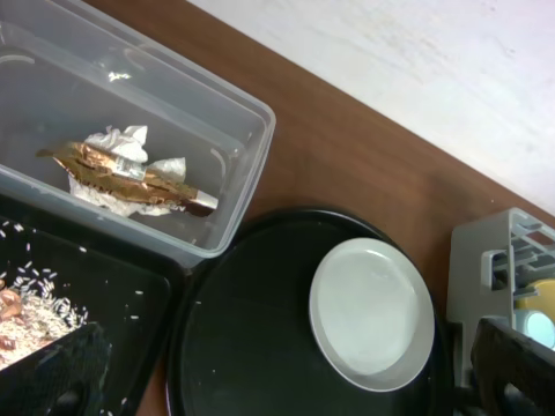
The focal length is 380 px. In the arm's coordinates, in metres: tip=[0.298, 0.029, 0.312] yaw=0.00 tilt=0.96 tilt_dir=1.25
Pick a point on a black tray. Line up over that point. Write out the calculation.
Black tray: at (249, 368)
Going straight down, the gripper lands at: (155, 369)
Error right in the image ≈ 0.099 m
Error up in the image ≈ 0.004 m
Image right, in the arm's axes = (cos(yaw), sin(yaw)) = (cos(0.00), sin(0.00)) = (1.000, 0.000)
Image up, in the arm's axes = (-sin(yaw), cos(yaw)) = (0.000, 1.000)
Move = error right * image right + error up * image up = 0.099 * (1.000, 0.000) + 0.004 * (0.000, 1.000) = (0.099, 0.004) m
New position = tip + move = (0.298, 0.029) + (0.099, 0.004) = (0.397, 0.033) m
Distance to move = sqrt(0.099^2 + 0.004^2) = 0.099 m
Lined up to begin with (within 0.02 m)? 0.099 >= 0.02, so no
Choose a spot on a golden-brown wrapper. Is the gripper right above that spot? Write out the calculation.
Golden-brown wrapper: at (104, 171)
Going straight down, the gripper lands at: (155, 369)
Error right in the image ≈ -0.080 m
Error up in the image ≈ 0.175 m
Image right, in the arm's axes = (cos(yaw), sin(yaw)) = (cos(0.00), sin(0.00)) = (1.000, 0.000)
Image up, in the arm's axes = (-sin(yaw), cos(yaw)) = (0.000, 1.000)
Move = error right * image right + error up * image up = -0.080 * (1.000, 0.000) + 0.175 * (0.000, 1.000) = (-0.080, 0.175) m
New position = tip + move = (0.298, 0.029) + (-0.080, 0.175) = (0.218, 0.204) m
Distance to move = sqrt((-0.080)^2 + 0.175^2) = 0.192 m
Lined up (within 0.02 m)? 0.192 >= 0.02, so no
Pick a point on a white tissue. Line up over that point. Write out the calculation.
White tissue: at (123, 143)
Going straight down, the gripper lands at: (155, 369)
Error right in the image ≈ -0.070 m
Error up in the image ≈ 0.208 m
Image right, in the arm's axes = (cos(yaw), sin(yaw)) = (cos(0.00), sin(0.00)) = (1.000, 0.000)
Image up, in the arm's axes = (-sin(yaw), cos(yaw)) = (0.000, 1.000)
Move = error right * image right + error up * image up = -0.070 * (1.000, 0.000) + 0.208 * (0.000, 1.000) = (-0.070, 0.208) m
New position = tip + move = (0.298, 0.029) + (-0.070, 0.208) = (0.228, 0.237) m
Distance to move = sqrt((-0.070)^2 + 0.208^2) = 0.219 m
Lined up to begin with (within 0.02 m)? 0.219 >= 0.02, so no
